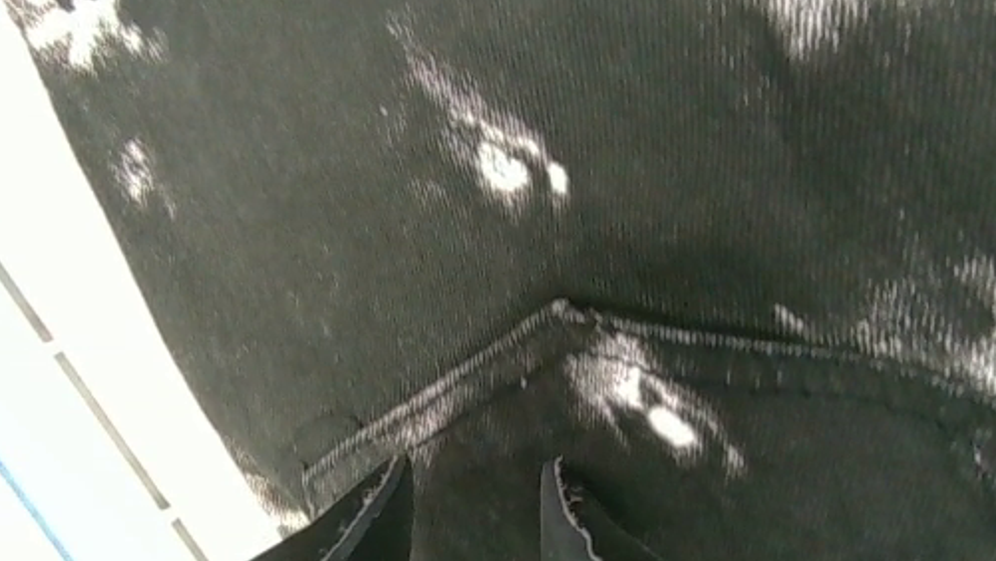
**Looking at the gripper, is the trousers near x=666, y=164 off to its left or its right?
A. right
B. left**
A. right

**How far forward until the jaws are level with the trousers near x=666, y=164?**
0.9cm

